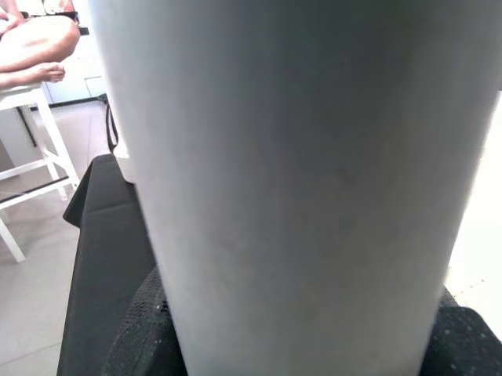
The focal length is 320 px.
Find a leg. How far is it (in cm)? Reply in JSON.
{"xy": [291, 180], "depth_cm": 4.5}
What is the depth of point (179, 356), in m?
0.062
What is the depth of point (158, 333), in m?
0.060
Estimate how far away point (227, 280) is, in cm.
5.5
